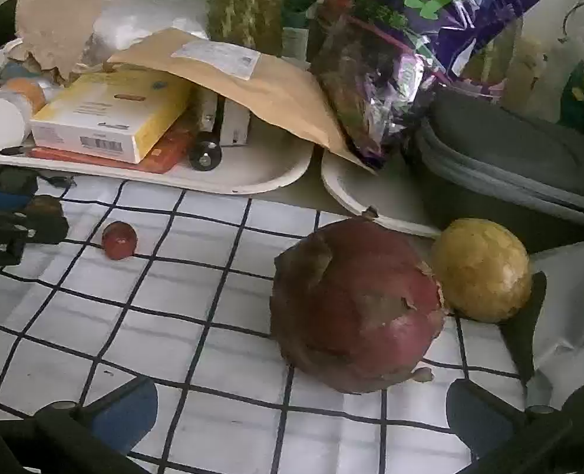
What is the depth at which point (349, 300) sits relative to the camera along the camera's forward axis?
0.533ft

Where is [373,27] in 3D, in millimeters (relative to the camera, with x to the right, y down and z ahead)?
(59, -156, 298)

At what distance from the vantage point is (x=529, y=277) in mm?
225

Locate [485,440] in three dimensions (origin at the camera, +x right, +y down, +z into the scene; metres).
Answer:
(0.050, 0.052, 0.097)

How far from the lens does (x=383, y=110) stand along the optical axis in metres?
0.307

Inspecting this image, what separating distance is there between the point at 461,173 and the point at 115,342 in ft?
0.708

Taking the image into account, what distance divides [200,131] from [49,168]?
0.125 meters

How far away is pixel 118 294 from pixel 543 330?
24.2cm

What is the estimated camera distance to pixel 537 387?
199mm

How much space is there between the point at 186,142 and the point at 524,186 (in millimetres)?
249

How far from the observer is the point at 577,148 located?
0.281 m

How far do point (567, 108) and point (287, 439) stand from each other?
1.319 ft

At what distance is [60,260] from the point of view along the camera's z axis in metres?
0.243

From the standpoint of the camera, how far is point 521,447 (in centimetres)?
6.6

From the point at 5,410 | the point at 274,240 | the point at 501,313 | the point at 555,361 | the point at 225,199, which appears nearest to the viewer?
the point at 5,410

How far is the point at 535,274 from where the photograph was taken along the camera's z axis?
0.250 m

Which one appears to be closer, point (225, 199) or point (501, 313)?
point (501, 313)

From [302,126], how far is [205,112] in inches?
3.71

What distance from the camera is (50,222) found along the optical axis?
235 millimetres

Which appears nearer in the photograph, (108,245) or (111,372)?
(111,372)

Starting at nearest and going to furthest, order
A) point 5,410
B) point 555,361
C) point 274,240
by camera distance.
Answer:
1. point 5,410
2. point 555,361
3. point 274,240

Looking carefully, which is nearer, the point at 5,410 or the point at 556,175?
the point at 5,410

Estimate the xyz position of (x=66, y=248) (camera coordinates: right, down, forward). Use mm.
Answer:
(-141, 5, 251)
